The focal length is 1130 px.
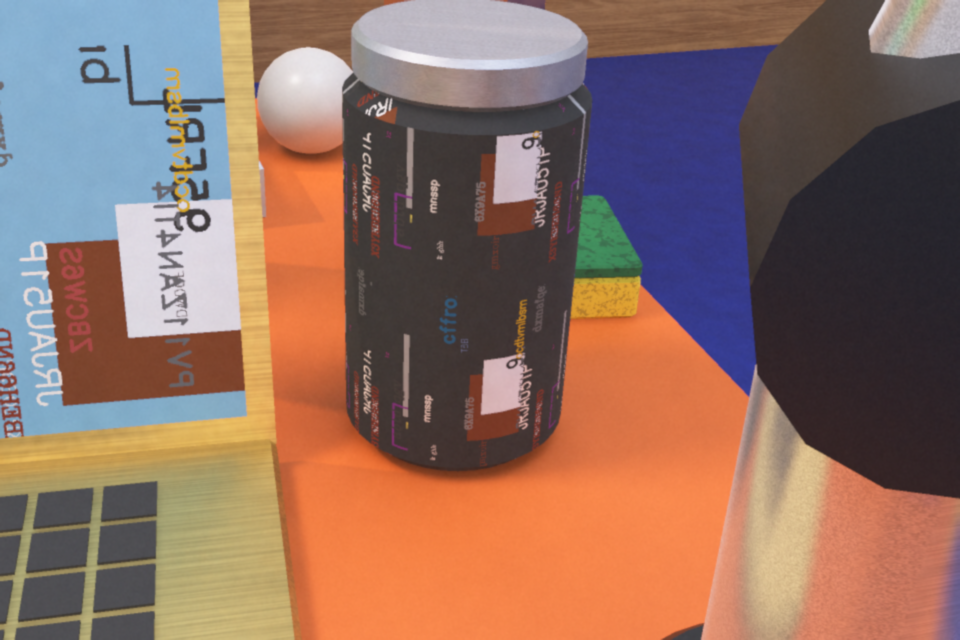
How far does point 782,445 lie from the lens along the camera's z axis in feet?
0.643

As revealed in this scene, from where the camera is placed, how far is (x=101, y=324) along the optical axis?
0.353m

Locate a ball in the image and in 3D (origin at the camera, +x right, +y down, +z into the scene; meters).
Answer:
[304, 100], at (-0.092, -0.115, 0.591)

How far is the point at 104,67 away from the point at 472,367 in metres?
0.142

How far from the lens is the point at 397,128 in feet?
1.062

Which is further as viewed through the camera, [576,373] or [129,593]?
[576,373]

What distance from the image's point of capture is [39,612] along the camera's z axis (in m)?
0.302

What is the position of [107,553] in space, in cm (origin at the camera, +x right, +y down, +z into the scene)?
(-10.6, 6.7, 32.3)

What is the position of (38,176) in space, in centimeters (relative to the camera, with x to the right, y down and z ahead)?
(-13.1, -4.3, 33.6)

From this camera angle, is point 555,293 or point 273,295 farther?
point 273,295

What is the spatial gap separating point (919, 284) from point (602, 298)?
1.049 ft

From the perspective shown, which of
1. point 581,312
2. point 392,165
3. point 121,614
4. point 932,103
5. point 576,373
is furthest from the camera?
point 581,312

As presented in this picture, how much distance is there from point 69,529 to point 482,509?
0.415ft

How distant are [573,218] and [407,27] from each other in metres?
0.077

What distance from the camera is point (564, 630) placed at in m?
0.323

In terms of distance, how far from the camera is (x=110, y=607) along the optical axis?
0.305 meters

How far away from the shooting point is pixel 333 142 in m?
0.612

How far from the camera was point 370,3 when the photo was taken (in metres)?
3.200
